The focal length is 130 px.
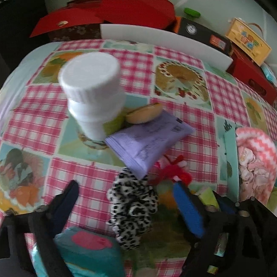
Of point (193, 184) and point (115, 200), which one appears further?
point (193, 184)

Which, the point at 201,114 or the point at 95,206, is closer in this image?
the point at 95,206

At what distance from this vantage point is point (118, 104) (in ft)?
0.39

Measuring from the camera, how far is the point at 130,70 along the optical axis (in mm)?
225

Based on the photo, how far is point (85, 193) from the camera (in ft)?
0.47

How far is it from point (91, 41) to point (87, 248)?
0.39 meters

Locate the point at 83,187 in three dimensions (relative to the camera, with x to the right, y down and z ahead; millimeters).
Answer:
(-68, 62, 147)

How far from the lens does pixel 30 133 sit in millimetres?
157

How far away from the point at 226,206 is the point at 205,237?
0.374 feet

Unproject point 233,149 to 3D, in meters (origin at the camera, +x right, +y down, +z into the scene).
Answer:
(0.151, 0.014, 0.165)

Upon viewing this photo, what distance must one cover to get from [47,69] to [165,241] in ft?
1.26

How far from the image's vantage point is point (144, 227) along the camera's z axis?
0.11 m

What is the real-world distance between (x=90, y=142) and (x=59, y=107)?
0.09 metres

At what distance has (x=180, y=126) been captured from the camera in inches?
6.78

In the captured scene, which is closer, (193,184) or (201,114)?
(193,184)

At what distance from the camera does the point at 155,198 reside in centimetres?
13.5

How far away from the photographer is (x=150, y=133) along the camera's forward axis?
15.7 centimetres
